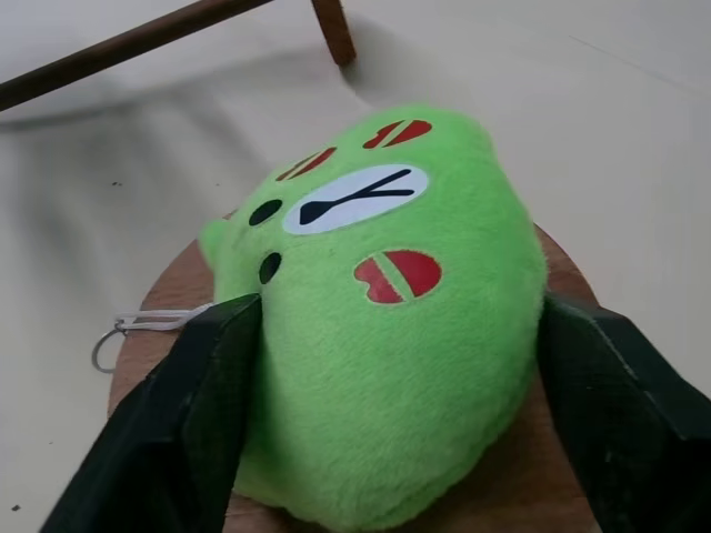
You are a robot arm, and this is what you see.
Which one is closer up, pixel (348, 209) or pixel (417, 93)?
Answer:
pixel (348, 209)
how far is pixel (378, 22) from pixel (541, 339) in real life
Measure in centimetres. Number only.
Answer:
22.9
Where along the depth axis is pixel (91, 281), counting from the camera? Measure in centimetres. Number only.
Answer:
16.7
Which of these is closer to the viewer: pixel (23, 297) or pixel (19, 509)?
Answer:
pixel (19, 509)
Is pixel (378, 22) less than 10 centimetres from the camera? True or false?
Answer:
False.
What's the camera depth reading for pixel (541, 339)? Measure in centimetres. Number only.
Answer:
9.2
